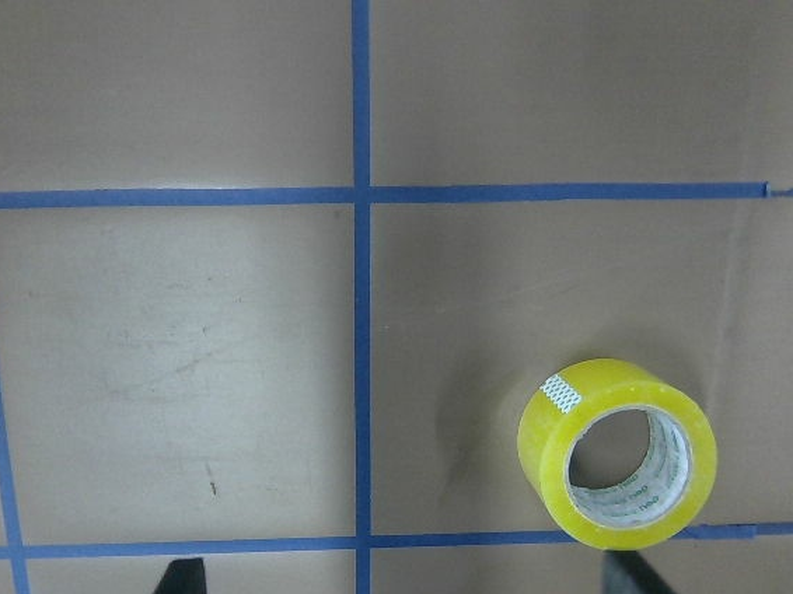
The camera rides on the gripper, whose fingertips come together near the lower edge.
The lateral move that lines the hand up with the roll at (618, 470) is 17 cm right.
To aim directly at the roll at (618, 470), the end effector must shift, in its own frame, down.
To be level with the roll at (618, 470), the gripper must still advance 28 cm.
